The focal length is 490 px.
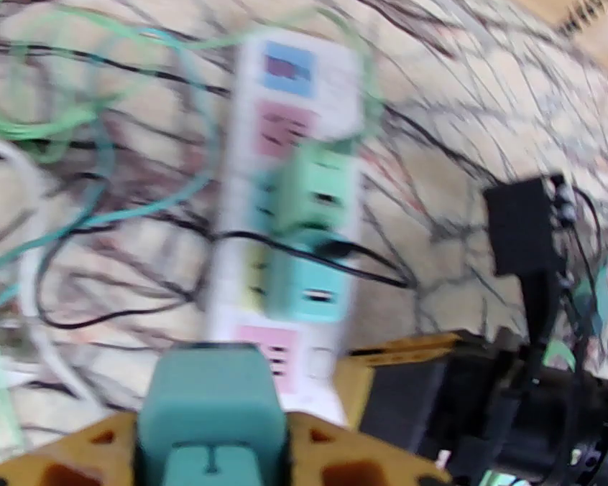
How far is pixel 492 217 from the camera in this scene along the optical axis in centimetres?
19.3

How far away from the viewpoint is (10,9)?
9.65 inches

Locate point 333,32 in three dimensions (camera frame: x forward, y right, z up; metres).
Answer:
(0.332, 0.026, 0.154)

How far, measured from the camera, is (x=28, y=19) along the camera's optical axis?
0.818 feet

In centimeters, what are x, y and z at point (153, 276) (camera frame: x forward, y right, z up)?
(25.5, -8.2, -1.9)

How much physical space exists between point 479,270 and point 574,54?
0.338 metres

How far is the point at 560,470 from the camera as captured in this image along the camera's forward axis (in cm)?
17.8

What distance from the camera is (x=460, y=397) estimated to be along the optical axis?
0.200 m

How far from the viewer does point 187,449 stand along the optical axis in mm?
71

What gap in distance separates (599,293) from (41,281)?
0.434 metres

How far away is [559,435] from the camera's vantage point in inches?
7.07

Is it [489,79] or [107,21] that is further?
[489,79]

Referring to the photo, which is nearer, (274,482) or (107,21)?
(274,482)

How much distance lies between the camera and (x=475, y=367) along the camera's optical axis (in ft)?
0.650

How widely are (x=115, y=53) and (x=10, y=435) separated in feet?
0.789

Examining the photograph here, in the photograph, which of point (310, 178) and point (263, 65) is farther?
point (263, 65)

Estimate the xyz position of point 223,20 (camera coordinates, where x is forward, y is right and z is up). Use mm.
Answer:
(300, -51, 152)

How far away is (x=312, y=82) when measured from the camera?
0.279m

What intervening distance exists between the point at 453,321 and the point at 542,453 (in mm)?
149

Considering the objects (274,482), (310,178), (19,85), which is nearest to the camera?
(274,482)

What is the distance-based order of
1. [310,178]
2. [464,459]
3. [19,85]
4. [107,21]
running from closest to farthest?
[464,459], [310,178], [19,85], [107,21]

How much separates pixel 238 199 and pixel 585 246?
349mm

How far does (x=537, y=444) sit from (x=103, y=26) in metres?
0.344
